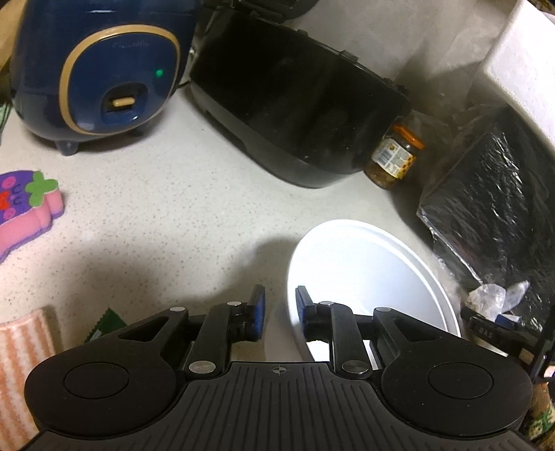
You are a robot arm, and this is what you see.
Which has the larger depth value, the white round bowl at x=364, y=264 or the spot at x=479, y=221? spot at x=479, y=221
